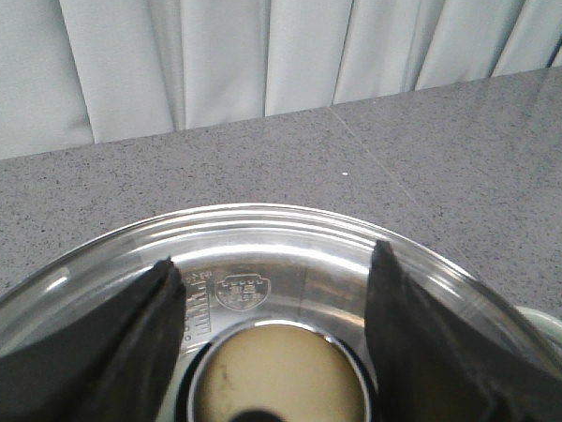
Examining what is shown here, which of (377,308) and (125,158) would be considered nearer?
(377,308)

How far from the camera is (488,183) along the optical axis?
1.573 feet

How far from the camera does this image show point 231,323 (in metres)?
0.226

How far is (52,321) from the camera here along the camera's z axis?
0.181 metres

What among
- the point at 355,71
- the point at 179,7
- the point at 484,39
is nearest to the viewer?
the point at 179,7

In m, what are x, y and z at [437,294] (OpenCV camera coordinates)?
(0.068, 0.036, 0.200)

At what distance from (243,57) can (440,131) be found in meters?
0.249

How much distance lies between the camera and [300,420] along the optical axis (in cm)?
12.9

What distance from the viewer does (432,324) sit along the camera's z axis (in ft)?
0.287

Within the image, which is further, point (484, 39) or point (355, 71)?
point (484, 39)

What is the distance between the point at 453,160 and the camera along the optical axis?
19.86 inches

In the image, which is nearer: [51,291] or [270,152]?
[51,291]

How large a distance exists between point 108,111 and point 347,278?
0.339 metres

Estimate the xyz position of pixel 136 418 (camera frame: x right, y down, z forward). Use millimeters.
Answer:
(-26, 37, 85)

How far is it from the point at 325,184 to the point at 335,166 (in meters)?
0.033

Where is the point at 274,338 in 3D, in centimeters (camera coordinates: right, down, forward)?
(-0.2, 3.9, 14.3)

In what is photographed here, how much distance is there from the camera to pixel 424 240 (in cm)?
41.2

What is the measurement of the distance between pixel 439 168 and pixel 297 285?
326mm

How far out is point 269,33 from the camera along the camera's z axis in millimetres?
483

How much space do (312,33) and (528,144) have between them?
0.286m

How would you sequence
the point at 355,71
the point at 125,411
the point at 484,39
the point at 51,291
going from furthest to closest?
the point at 484,39
the point at 355,71
the point at 51,291
the point at 125,411

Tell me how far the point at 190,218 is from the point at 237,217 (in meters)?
0.022

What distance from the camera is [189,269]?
0.212m
